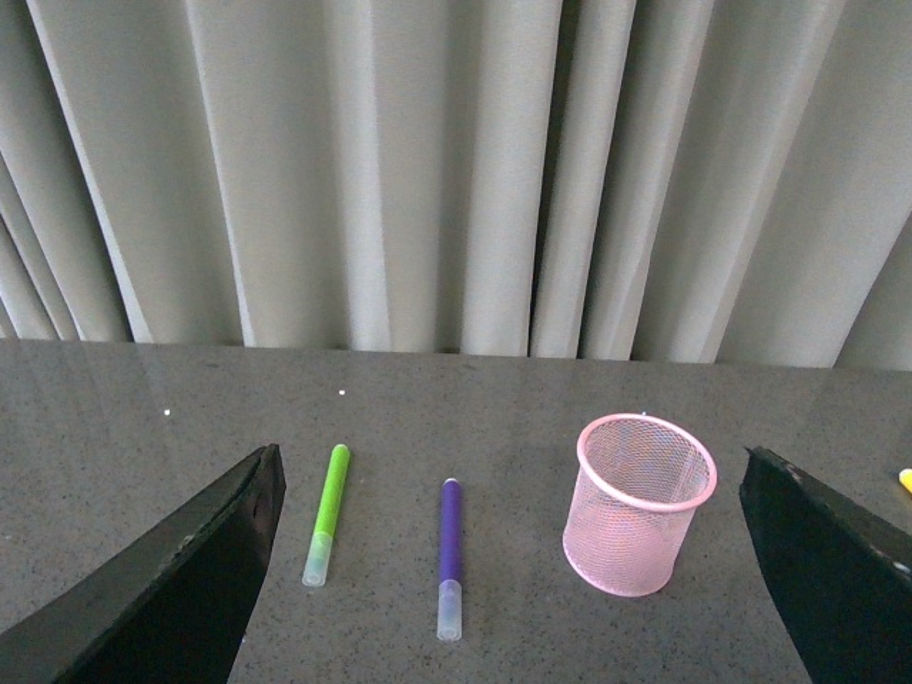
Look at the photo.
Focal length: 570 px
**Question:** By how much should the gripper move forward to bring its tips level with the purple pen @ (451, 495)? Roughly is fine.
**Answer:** The purple pen @ (451, 495): 0.26 metres.

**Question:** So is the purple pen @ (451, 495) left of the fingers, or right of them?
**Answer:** Confirmed: left.

